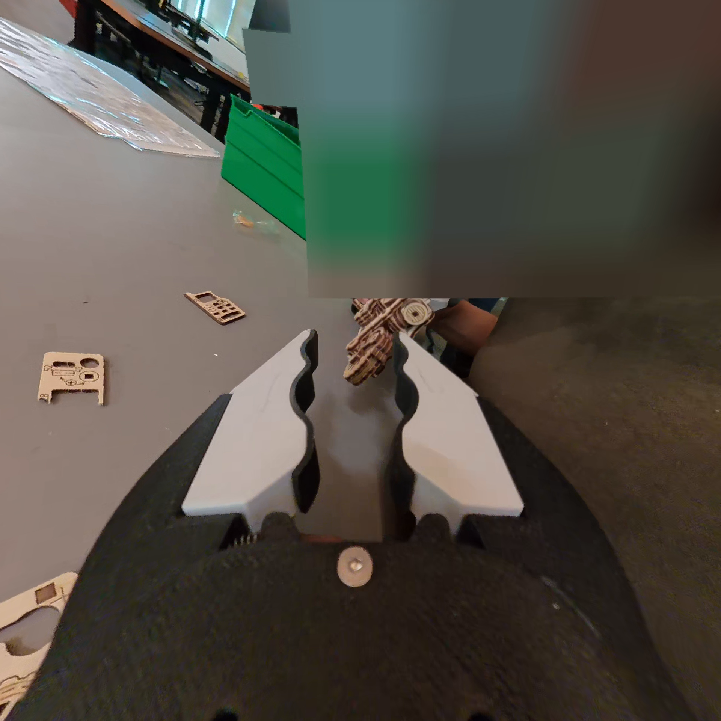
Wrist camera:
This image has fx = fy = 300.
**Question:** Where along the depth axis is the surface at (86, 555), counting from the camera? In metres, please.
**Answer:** 0.109 metres

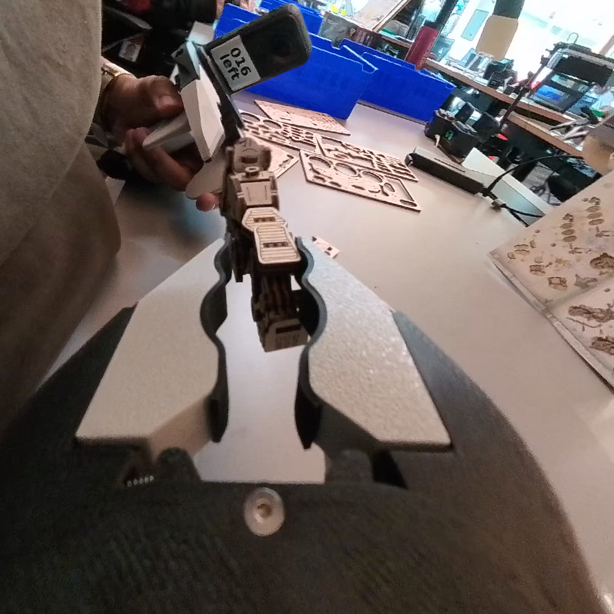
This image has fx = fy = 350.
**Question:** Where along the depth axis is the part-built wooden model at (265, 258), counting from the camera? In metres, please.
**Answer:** 0.120 metres

